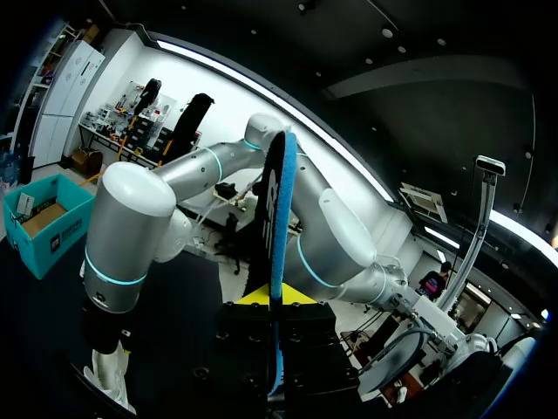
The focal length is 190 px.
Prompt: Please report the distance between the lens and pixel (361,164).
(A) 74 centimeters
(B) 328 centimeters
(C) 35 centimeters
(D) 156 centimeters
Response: (B) 328 centimeters

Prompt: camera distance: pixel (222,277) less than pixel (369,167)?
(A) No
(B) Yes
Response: (B) Yes

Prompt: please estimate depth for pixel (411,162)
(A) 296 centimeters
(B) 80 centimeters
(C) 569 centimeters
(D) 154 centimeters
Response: (A) 296 centimeters

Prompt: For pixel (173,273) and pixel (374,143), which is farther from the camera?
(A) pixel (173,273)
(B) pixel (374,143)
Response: (B) pixel (374,143)

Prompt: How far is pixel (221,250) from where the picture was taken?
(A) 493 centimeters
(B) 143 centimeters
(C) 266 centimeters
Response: (C) 266 centimeters

